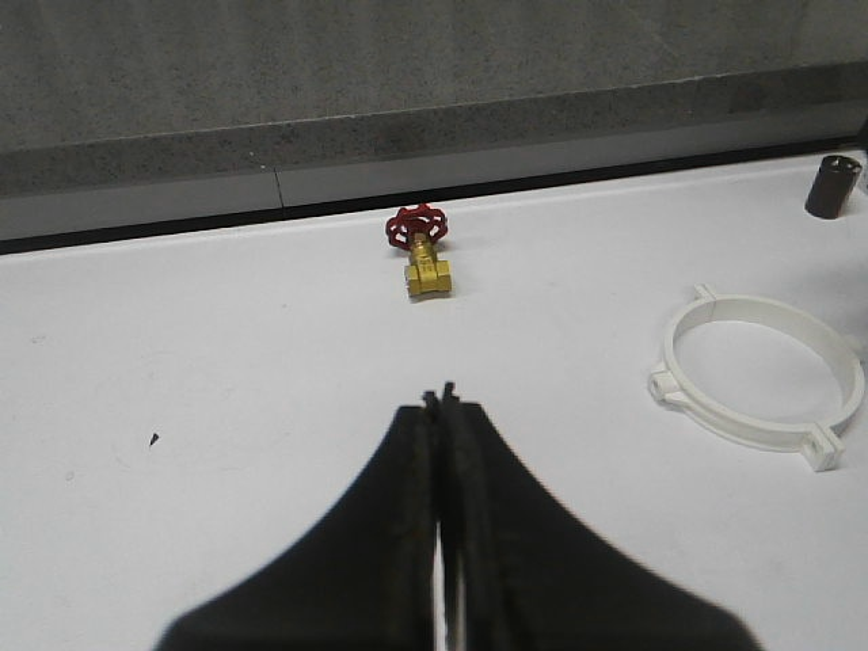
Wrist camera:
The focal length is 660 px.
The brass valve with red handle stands 3.8 centimeters high.
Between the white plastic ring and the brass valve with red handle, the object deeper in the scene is the brass valve with red handle.
